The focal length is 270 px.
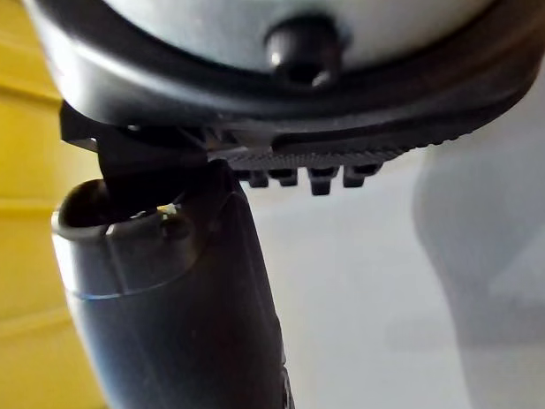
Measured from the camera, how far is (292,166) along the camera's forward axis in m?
0.091

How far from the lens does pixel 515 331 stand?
16.3cm

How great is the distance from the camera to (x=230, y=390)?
0.215 ft

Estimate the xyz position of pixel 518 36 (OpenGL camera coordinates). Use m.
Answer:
(0.053, 0.036, -0.056)

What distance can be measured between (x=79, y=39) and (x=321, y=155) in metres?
0.064

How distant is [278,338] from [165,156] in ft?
0.208

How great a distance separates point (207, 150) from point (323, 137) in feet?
0.105

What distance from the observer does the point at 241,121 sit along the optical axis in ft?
0.201

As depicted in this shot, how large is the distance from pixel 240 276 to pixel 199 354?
0.065 ft

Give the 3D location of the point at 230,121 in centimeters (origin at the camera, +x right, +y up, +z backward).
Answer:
(-1.0, 1.9, -6.1)

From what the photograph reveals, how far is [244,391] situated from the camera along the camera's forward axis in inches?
2.68

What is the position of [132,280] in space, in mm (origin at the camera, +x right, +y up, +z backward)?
(-29, -16, -55)

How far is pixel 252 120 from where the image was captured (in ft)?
0.199

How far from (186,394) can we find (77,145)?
0.065m

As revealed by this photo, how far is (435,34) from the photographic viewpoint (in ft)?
0.181

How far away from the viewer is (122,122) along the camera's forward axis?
6.0 cm

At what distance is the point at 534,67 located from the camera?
0.064 meters
